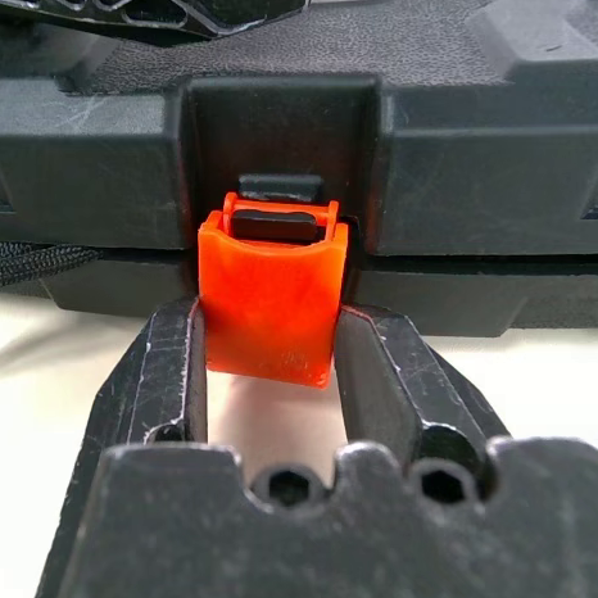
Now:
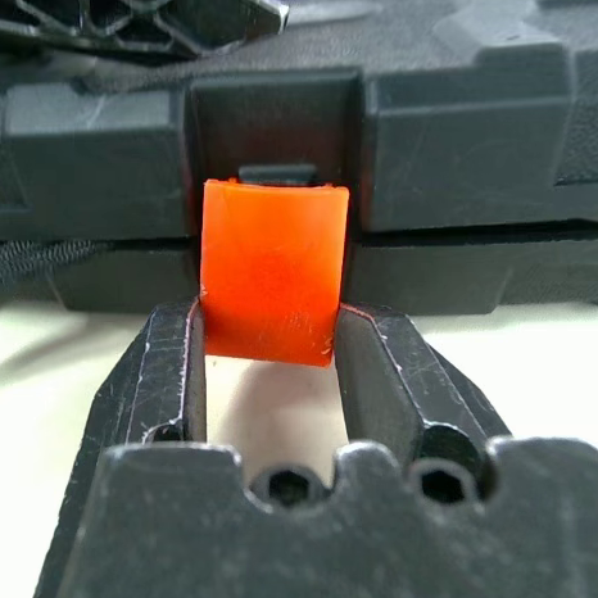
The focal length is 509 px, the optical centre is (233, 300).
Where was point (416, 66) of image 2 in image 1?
[441, 78]
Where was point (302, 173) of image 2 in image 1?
[307, 186]
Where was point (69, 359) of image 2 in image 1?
[61, 356]
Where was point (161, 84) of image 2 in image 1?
[156, 85]
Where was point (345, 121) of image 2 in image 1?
[358, 134]
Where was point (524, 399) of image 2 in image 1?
[526, 431]
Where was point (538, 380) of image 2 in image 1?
[543, 410]
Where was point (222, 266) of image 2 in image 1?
[216, 288]
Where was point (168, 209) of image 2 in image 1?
[162, 221]
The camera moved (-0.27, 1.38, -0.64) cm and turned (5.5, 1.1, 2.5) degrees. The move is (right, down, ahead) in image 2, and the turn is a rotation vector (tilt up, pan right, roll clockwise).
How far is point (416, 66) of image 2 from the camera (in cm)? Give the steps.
Match in image 1: (441, 78)
Lens distortion: small
Without the rotation = (441, 78) rotated by (-5.5, -1.1, -2.5) degrees = (414, 127)
Disparity in y = 127 - 66 = 61 px
Pixels from centre = 127 - 300 = -173 px
Depth = (focal length · move down - pixels from centre · move ahead) / disparity = (509 · 1.38 - (-173) · (-0.64)) / 61 = (702.42 - 110.72) / 61 = 591.7 / 61 = 9.7 cm
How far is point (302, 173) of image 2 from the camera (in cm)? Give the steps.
Match in image 1: (307, 186)
Lens distortion: small
Without the rotation = (307, 186) rotated by (-5.5, -1.1, -2.5) degrees = (292, 234)
Disparity in y = 234 - 173 = 61 px
Pixels from centre = 234 - 300 = -66 px
Depth = (focal length · move down - pixels from centre · move ahead) / disparity = (509 · 1.38 - (-66) · (-0.64)) / 61 = (702.42 - 42.24) / 61 = 660.18 / 61 = 10.8 cm
